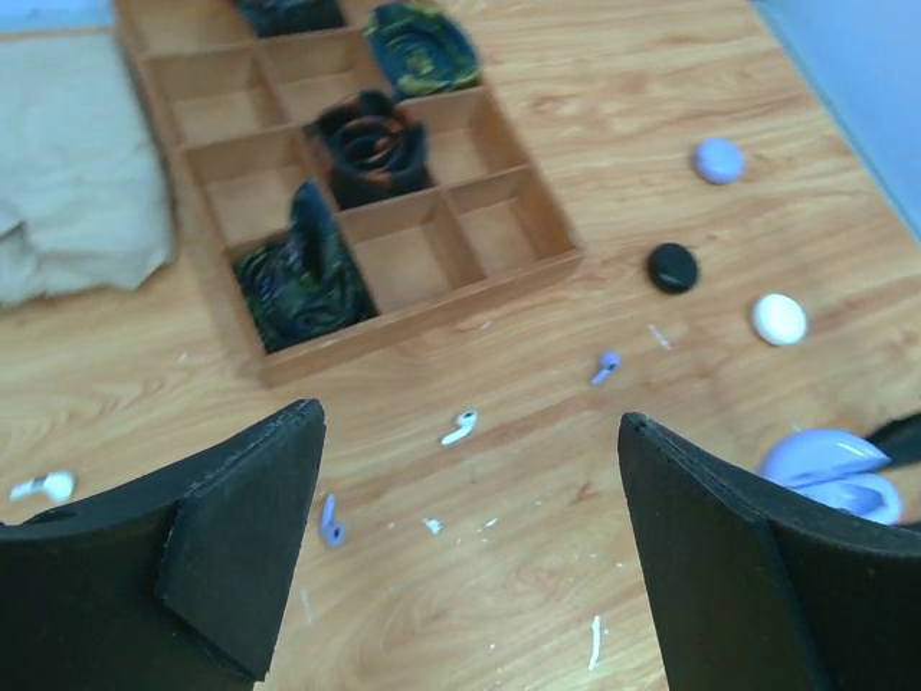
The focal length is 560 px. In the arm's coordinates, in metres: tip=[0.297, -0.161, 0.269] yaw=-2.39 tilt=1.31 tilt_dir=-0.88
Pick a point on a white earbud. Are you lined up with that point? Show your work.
White earbud: at (55, 485)
Where the gripper would land if lowered vertically: (382, 532)
Offset right in the picture ≈ -0.198 m
Offset up in the picture ≈ 0.014 m
Picture right, in the arm's axes = (cos(yaw), sin(yaw)) = (cos(-2.39), sin(-2.39)) = (-0.731, -0.683)
Picture up, in the arm's axes = (-sin(yaw), cos(yaw)) = (0.683, -0.731)
Move = offset right × picture right + offset up × picture up = -0.198 × (-0.731, -0.683) + 0.014 × (0.683, -0.731) = (0.154, 0.125) m
Goal = tip + move = (0.297, -0.161) + (0.154, 0.125) = (0.451, -0.036) m
Distance to move = √(0.154² + 0.125²) = 0.198 m
Lined up (within 0.02 m)? 0.198 ≥ 0.02, so no
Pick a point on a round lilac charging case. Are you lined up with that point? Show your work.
Round lilac charging case: at (823, 464)
Where the gripper would land if lowered vertically: (382, 532)
Offset right in the picture ≈ 0.149 m
Offset up in the picture ≈ 0.009 m
Picture right, in the arm's axes = (cos(yaw), sin(yaw)) = (cos(-2.39), sin(-2.39)) = (-0.731, -0.683)
Picture up, in the arm's axes = (-sin(yaw), cos(yaw)) = (0.683, -0.731)
Move = offset right × picture right + offset up × picture up = 0.149 × (-0.731, -0.683) + 0.009 × (0.683, -0.731) = (-0.103, -0.108) m
Goal = tip + move = (0.297, -0.161) + (-0.103, -0.108) = (0.194, -0.269) m
Distance to move = √((-0.103)² + (-0.108)²) = 0.149 m
Lined up (within 0.02 m)? 0.149 ≥ 0.02, so no
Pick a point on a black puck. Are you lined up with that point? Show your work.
Black puck: at (672, 269)
Where the gripper would land if lowered vertically: (382, 532)
Offset right in the picture ≈ 0.231 m
Offset up in the picture ≈ 0.232 m
Picture right, in the arm's axes = (cos(yaw), sin(yaw)) = (cos(-2.39), sin(-2.39)) = (-0.731, -0.683)
Picture up, in the arm's axes = (-sin(yaw), cos(yaw)) = (0.683, -0.731)
Move = offset right × picture right + offset up × picture up = 0.231 × (-0.731, -0.683) + 0.232 × (0.683, -0.731) = (-0.010, -0.327) m
Goal = tip + move = (0.297, -0.161) + (-0.010, -0.327) = (0.287, -0.488) m
Distance to move = √((-0.010)² + (-0.327)²) = 0.327 m
Lined up (within 0.02 m)? 0.327 ≥ 0.02, so no
